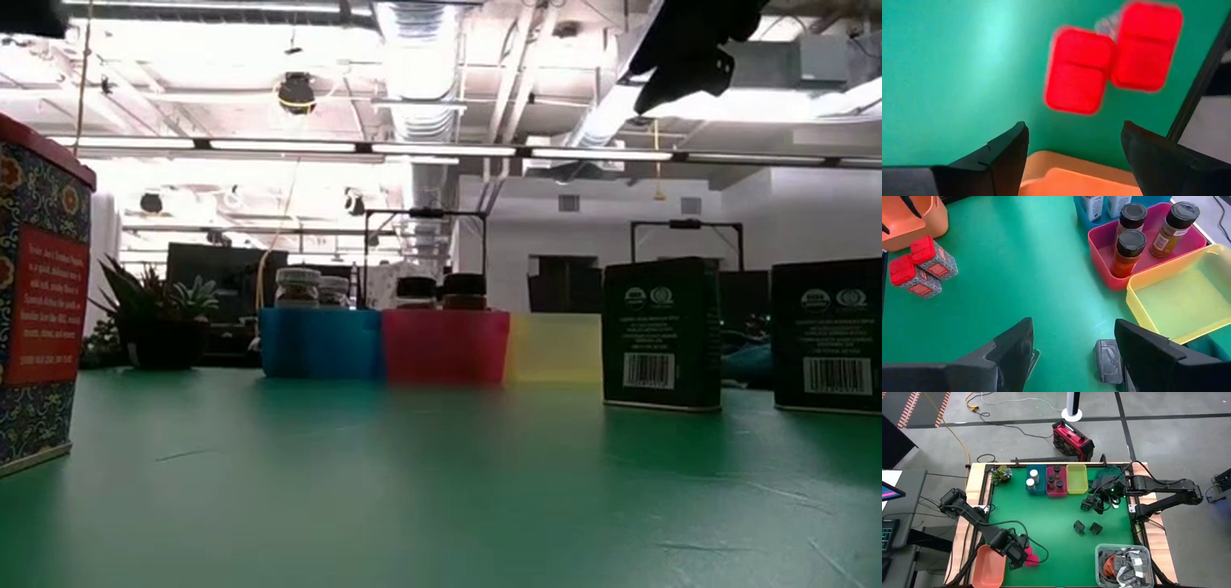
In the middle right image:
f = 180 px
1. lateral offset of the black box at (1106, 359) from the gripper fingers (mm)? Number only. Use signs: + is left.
-55
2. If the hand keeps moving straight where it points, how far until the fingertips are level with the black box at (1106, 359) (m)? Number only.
0.100
